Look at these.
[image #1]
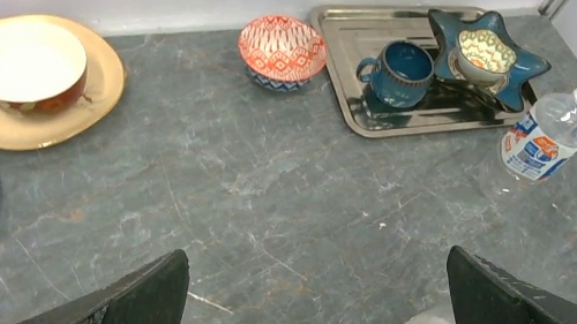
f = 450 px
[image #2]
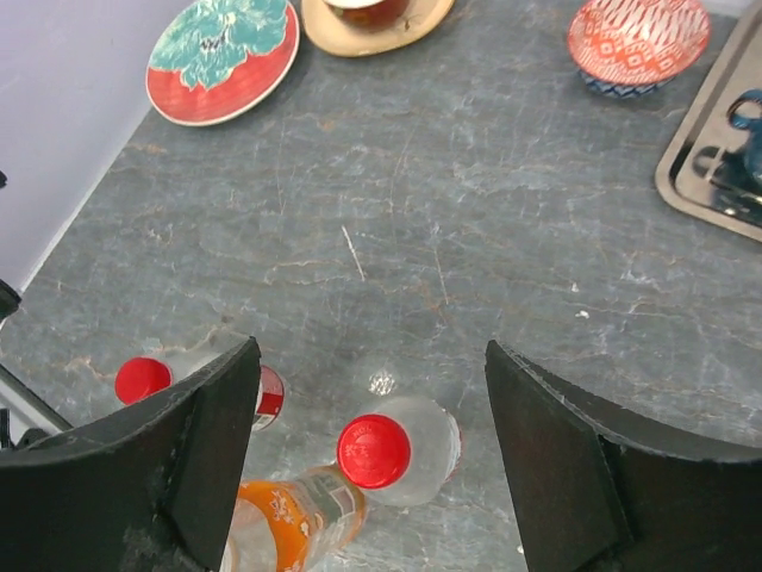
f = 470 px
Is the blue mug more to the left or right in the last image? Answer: Right
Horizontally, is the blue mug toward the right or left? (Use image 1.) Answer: Right
